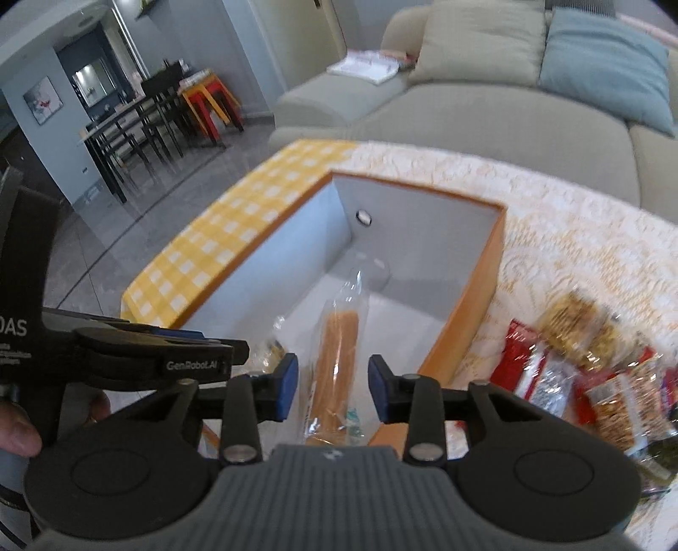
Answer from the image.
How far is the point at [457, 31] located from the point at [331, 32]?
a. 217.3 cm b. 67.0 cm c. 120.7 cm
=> a
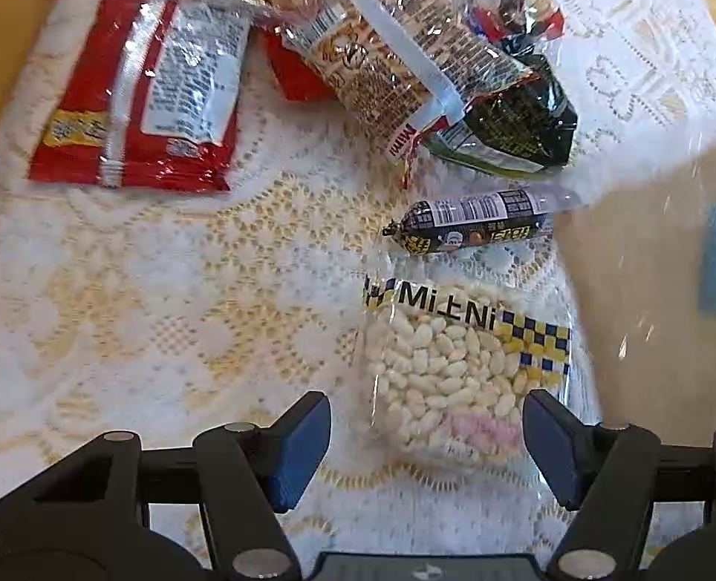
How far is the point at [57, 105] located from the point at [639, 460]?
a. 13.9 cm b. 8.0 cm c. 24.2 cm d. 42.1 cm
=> c
